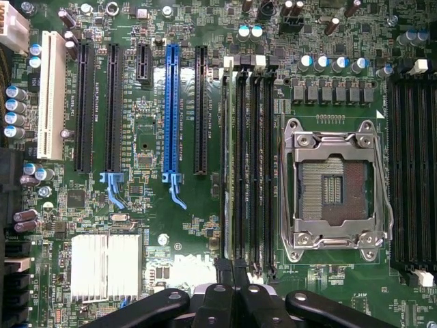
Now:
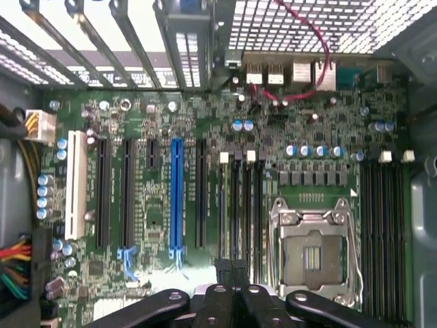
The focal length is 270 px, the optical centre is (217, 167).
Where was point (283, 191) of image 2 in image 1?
[298, 111]
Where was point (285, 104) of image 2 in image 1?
[300, 5]
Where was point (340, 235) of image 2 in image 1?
[365, 160]
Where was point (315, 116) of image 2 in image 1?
[335, 20]
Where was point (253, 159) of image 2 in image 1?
[263, 65]
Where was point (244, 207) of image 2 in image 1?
[251, 128]
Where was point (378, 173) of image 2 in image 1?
[409, 90]
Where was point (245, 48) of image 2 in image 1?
out of view
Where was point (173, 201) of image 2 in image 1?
[168, 117]
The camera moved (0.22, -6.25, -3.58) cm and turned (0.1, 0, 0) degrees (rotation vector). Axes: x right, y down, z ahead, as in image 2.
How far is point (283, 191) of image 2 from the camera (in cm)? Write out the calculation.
Same point in image 1: (298, 111)
Lens distortion: small
Without the rotation = (298, 111) rotated by (-0.1, 0, 0) degrees = (298, 111)
Disparity in y = 111 - 191 = -80 px
Pixels from centre = 111 - 167 = -56 px
Depth = (focal length * move down - pixels from centre * move ahead) / disparity = (270 * (-6.25) - (-56) * (-3.58)) / (-80) = (-1687.5 - 200.48) / (-80) = -1887.98 / (-80) = 23.6 cm
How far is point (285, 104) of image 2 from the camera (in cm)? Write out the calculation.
Same point in image 1: (300, 5)
Lens distortion: small
Without the rotation = (300, 5) rotated by (-0.1, 0, 0) degrees = (300, 6)
Disparity in y = 6 - 104 = -98 px
Pixels from centre = 6 - 167 = -161 px
Depth = (focal length * move down - pixels from centre * move ahead) / disparity = (270 * (-6.25) - (-161) * (-3.58)) / (-98) = (-1687.5 - 576.38) / (-98) = -2263.88 / (-98) = 23.1 cm
